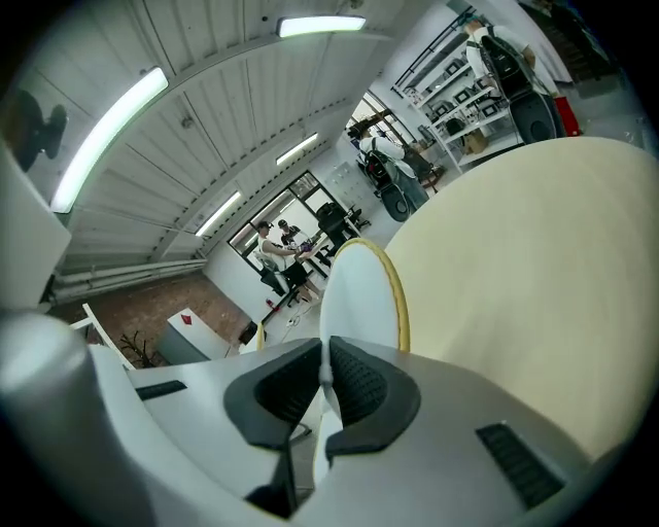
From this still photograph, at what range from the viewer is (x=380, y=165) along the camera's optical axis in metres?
1.66

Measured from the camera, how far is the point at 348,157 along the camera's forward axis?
4.85 meters

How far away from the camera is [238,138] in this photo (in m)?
2.01

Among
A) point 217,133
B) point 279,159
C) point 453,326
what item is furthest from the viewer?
point 279,159

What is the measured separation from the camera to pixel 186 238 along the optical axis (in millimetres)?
3000

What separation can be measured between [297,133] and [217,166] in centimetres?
184.4

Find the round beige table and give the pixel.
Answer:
[536,297]

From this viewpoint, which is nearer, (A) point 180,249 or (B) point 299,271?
(B) point 299,271

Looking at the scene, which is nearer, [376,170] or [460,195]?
[460,195]

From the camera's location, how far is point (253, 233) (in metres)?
4.57

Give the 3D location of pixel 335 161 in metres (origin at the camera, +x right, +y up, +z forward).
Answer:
(0.310, 3.415, 4.790)

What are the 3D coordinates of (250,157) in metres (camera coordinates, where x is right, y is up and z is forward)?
(-1.497, 2.056, 2.602)

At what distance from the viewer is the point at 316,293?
2.75 m

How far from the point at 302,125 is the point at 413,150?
2.55m

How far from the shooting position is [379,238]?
9.825 ft

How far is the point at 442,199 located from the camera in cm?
58.9

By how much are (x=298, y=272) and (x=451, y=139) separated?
3.73m

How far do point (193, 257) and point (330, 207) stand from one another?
170.60 inches
